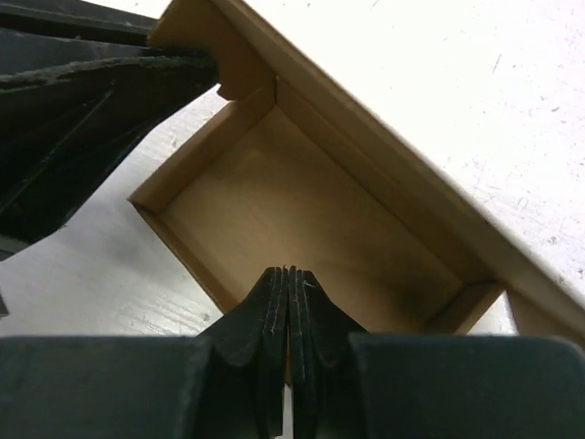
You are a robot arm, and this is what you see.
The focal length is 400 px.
In camera coordinates, the spot at (x=394, y=264) has a depth of 18.0 cm.
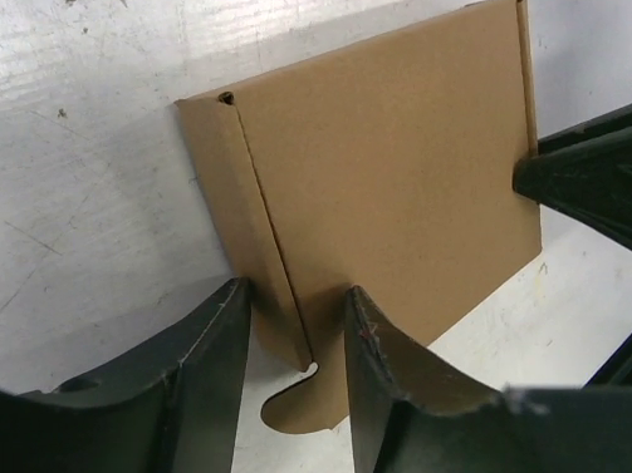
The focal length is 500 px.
In camera coordinates, the spot at (x=223, y=271) has a depth of 15.3 cm.
